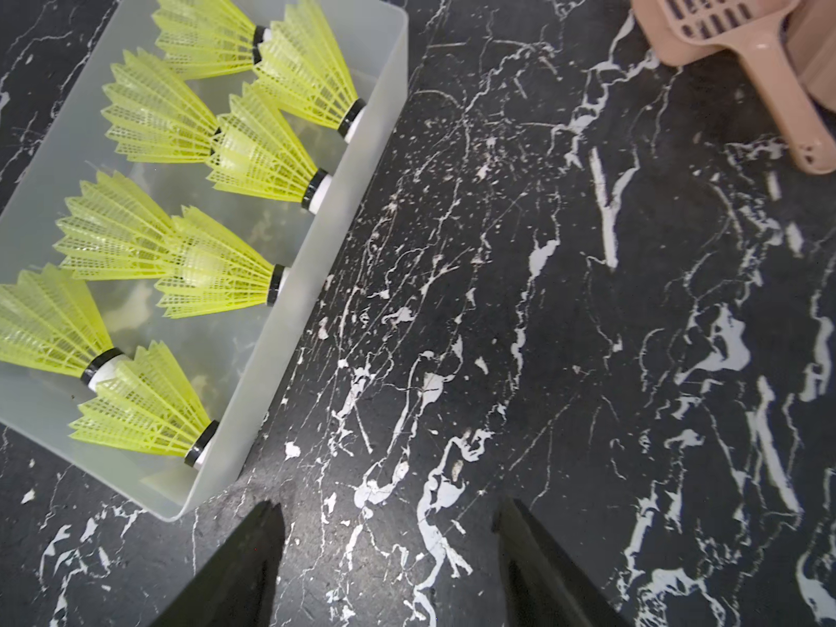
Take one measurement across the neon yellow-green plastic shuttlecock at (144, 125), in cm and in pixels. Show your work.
True size ~ 5.9 cm
Edges: (118, 153), (185, 84)
Apparent size = sqrt((185 - 118)**2 + (153 - 84)**2) = 96 px
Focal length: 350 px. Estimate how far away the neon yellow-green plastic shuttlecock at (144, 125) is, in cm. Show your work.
Distance from the camera = focal length * true size / apparent size = 350 * 5.9 / 96 = 21.5 cm
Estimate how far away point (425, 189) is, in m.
0.248
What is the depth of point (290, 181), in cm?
21.6
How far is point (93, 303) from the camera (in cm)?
22.7
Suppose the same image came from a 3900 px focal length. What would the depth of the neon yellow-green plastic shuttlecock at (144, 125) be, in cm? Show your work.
Distance from the camera = focal length * true size / apparent size = 3900 * 5.9 / 96 = 239.7 cm
